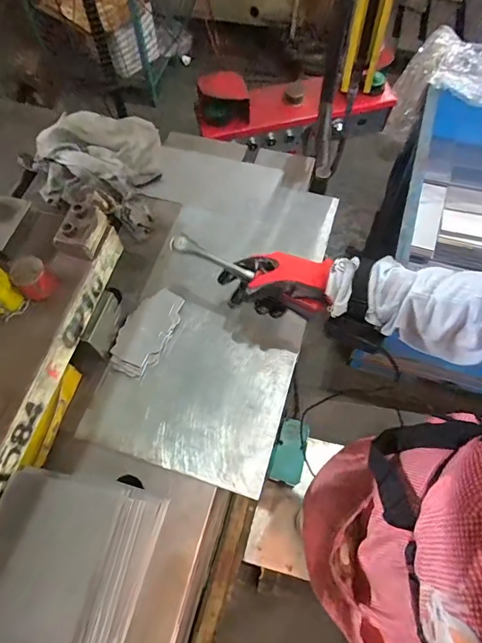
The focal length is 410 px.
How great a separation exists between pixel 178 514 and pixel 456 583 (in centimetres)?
88.0

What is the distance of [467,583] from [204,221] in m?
0.624

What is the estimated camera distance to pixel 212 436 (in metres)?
0.554

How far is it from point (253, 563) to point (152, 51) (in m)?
2.465

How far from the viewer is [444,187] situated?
1504 millimetres

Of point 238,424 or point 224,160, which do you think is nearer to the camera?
point 238,424

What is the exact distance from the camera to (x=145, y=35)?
84.24 inches

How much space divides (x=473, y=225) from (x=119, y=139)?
123.0 centimetres

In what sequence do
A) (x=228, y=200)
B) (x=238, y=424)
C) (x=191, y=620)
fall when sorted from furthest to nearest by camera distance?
(x=191, y=620) → (x=228, y=200) → (x=238, y=424)

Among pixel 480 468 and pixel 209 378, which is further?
pixel 209 378

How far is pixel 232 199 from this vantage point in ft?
2.408

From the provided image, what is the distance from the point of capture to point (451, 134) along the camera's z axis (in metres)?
1.537

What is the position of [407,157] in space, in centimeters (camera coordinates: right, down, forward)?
(63.0, -62.0, 156.1)

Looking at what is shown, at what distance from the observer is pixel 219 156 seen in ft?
2.545

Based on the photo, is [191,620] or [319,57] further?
[319,57]

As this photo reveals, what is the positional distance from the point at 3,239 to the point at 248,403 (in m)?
0.379

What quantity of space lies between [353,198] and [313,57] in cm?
110.1

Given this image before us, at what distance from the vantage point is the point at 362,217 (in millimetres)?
1934

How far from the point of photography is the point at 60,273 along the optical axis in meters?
0.526

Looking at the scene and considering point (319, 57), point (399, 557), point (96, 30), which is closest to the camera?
point (399, 557)

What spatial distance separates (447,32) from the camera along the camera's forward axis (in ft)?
4.691

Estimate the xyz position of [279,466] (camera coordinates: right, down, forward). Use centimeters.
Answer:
(11.3, 42.4, 120.8)

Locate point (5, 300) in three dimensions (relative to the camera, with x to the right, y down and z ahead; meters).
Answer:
(-0.268, -0.023, 0.473)
